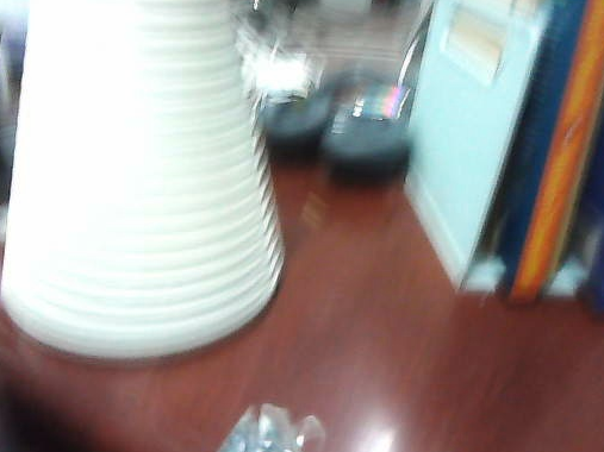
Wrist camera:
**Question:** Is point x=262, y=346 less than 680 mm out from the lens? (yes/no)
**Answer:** yes

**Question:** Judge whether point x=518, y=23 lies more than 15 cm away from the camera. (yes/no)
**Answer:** yes

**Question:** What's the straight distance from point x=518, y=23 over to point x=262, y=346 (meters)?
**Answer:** 0.260

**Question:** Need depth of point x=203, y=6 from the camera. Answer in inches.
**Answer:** 11.0

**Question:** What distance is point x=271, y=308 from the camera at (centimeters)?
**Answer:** 36.6

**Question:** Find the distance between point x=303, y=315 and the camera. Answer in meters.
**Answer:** 0.362

